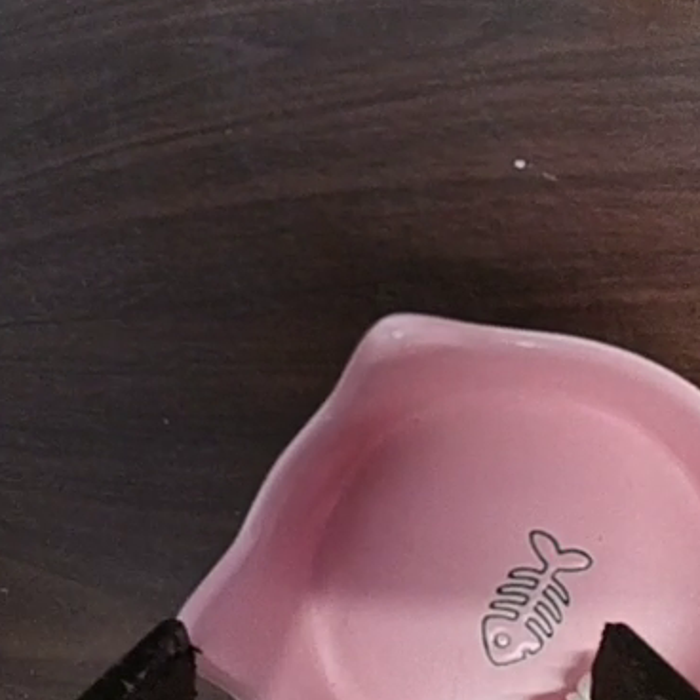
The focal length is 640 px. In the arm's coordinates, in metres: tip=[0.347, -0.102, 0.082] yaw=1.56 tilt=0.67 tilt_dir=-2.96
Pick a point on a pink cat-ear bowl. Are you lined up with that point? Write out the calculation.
Pink cat-ear bowl: pixel (495, 491)
Where the gripper would land if lowered vertically: (433, 594)
Gap right in the picture: about 0.017 m
Gap up in the picture: about 0.026 m
Picture right, in the arm's axes = (cos(yaw), sin(yaw)) = (cos(1.56), sin(1.56)) = (0.011, 1.000)
Picture up, in the arm's axes = (-sin(yaw), cos(yaw)) = (-1.000, 0.011)
Move = gap right * picture right + gap up * picture up = 0.017 * (0.011, 1.000) + 0.026 * (-1.000, 0.011) = (-0.026, 0.017) m
Goal = tip + move = (0.347, -0.102) + (-0.026, 0.017) = (0.321, -0.085) m
Distance to move = sqrt((-0.026)^2 + 0.017^2) = 0.031 m
Lined up (within 0.02 m)? 0.031 >= 0.02, so no
